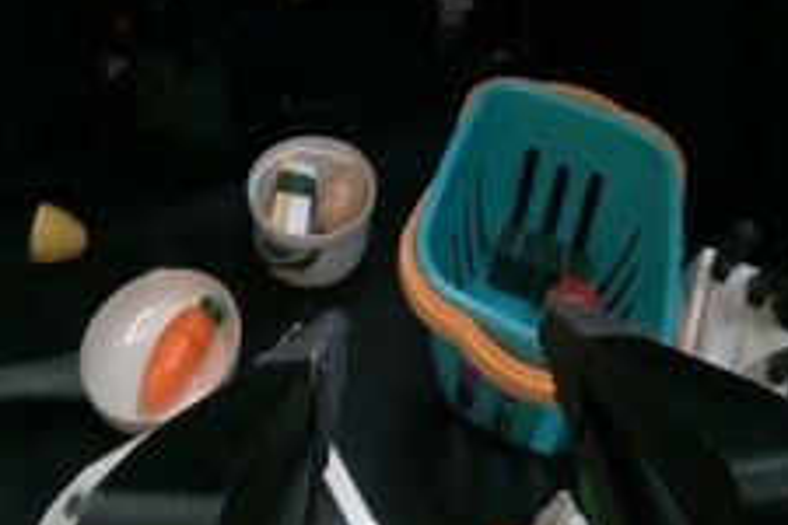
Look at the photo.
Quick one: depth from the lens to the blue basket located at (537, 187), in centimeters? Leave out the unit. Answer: 54.5
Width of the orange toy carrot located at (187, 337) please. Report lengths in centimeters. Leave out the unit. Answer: 3.3
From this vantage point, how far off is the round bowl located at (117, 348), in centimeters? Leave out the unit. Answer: 43.3
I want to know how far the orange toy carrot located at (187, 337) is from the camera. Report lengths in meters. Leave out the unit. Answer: 0.430
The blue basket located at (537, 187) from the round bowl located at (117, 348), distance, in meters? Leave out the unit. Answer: 0.388
